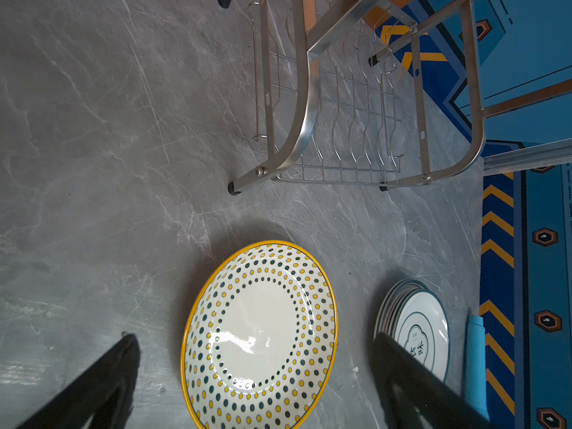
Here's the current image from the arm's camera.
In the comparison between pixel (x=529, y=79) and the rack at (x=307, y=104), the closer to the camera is the rack at (x=307, y=104).
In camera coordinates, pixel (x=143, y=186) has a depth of 23.0 cm.
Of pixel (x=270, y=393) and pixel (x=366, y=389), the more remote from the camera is pixel (x=366, y=389).
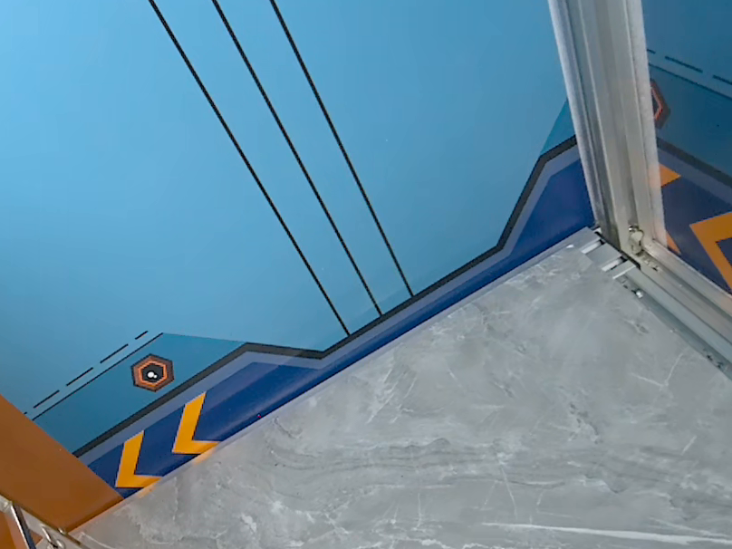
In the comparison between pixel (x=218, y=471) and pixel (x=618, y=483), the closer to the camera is pixel (x=618, y=483).
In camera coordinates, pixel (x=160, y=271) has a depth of 53.9 cm.
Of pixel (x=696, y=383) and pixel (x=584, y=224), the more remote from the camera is pixel (x=584, y=224).
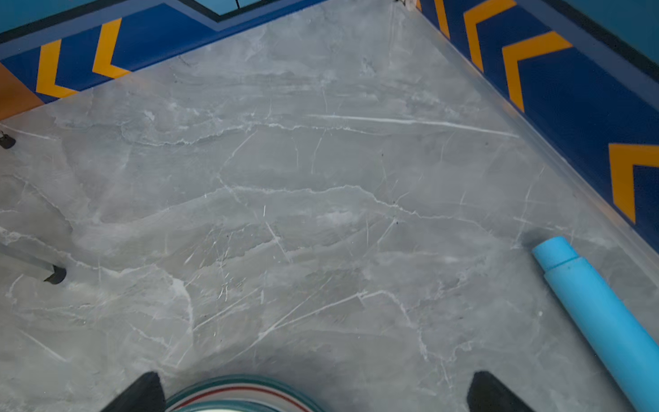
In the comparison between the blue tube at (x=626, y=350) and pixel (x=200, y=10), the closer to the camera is the blue tube at (x=626, y=350).
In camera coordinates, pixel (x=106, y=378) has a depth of 24.6 cm.
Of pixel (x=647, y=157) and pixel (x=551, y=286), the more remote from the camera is pixel (x=647, y=157).
